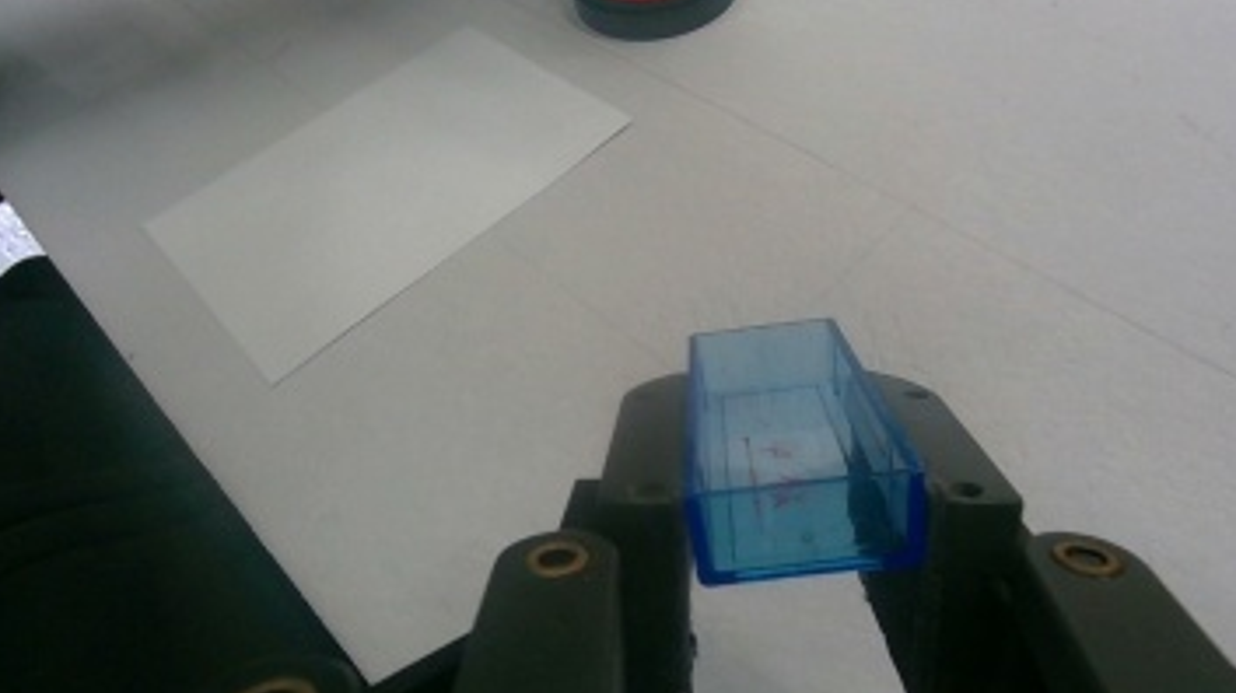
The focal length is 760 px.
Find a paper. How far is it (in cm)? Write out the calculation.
Location: (337, 215)
Edge pixels: (212, 302), (535, 68)
Size in the image = √((535 − 212)² + (302 − 68)²) = 399 px
Physical size ≈ 14.4 cm
Distance from the camera = focal length × physical size ÷ size in the image = 760 × 14.4 ÷ 399 = 27.4 cm
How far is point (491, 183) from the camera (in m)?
0.264
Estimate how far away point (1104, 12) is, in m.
0.279
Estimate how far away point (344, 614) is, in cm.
18.7
